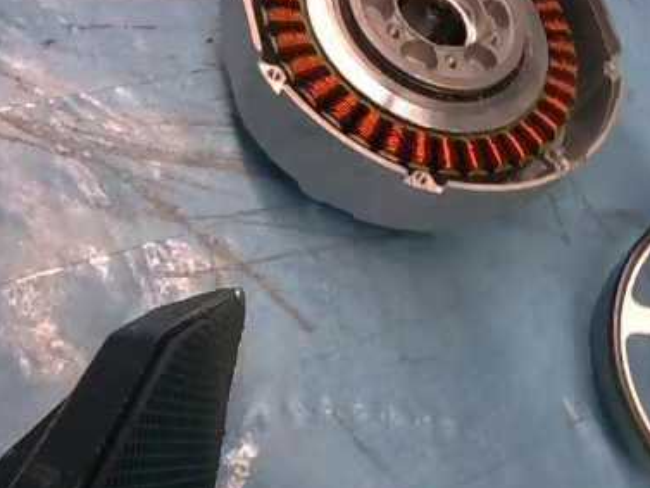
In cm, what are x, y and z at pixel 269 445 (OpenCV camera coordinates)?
(-1.1, 4.0, 13.9)

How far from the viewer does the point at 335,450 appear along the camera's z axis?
0.467 feet

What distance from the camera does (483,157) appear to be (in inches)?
5.85

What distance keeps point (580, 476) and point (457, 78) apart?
0.10 metres

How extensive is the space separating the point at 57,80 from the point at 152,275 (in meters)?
0.05

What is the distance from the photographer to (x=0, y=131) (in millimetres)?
149

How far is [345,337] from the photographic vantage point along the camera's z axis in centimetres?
15.2

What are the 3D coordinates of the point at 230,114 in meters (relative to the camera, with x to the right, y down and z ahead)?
(-0.022, -0.030, 0.165)

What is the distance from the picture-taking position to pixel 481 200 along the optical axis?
0.461 feet

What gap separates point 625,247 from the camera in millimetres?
180

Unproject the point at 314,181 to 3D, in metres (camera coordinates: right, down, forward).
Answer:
(-0.002, -0.013, 0.149)

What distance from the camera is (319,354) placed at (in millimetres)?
149

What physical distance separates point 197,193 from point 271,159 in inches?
0.77

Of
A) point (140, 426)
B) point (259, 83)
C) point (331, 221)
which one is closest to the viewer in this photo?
point (140, 426)

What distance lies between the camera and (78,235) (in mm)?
145

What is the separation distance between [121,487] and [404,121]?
99mm

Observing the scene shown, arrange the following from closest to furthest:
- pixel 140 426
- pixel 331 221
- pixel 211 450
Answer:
pixel 140 426 < pixel 211 450 < pixel 331 221

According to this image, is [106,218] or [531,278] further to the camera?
[531,278]

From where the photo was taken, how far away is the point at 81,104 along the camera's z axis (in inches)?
6.12

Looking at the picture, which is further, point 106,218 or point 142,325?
point 106,218

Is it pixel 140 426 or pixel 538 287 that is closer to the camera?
pixel 140 426

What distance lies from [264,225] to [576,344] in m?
0.08

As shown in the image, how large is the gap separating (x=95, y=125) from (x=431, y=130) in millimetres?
73
